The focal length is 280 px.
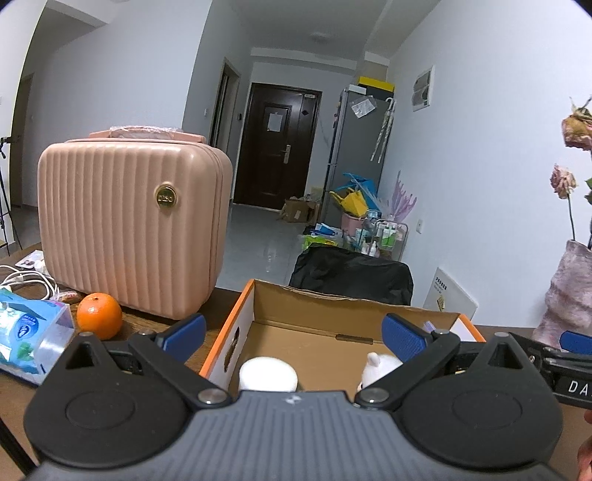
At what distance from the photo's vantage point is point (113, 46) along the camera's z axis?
1.865 m

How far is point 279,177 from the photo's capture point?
4516 mm

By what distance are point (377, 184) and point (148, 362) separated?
2.935 m

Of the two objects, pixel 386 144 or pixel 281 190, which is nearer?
pixel 386 144

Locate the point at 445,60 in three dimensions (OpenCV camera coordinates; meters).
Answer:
(1.017, -1.268, 1.343)

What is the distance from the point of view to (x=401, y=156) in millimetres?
2169

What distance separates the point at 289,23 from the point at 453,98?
2537 mm

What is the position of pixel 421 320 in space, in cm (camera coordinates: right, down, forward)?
(18.9, 10.8, 37.1)

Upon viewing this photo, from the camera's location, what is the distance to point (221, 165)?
1.093ft

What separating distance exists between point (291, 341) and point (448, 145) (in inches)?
59.74

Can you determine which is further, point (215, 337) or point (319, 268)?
point (319, 268)

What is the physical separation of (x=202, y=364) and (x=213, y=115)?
130.02 inches

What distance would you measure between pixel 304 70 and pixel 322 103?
656 mm

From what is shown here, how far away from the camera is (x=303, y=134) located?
427.6 centimetres

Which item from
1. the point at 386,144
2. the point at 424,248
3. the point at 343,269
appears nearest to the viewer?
the point at 343,269

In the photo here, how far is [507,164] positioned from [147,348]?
48.80 inches

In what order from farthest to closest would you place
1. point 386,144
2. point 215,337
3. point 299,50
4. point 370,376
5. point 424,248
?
point 299,50 > point 386,144 > point 424,248 > point 215,337 > point 370,376

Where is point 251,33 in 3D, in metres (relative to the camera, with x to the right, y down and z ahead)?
(-0.610, -3.037, 3.027)

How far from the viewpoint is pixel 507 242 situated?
0.818 m

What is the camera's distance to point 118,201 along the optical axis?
0.282 meters

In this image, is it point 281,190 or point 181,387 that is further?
point 281,190

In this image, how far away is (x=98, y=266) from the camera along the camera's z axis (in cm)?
31.0

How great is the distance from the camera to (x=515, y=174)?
0.784 m
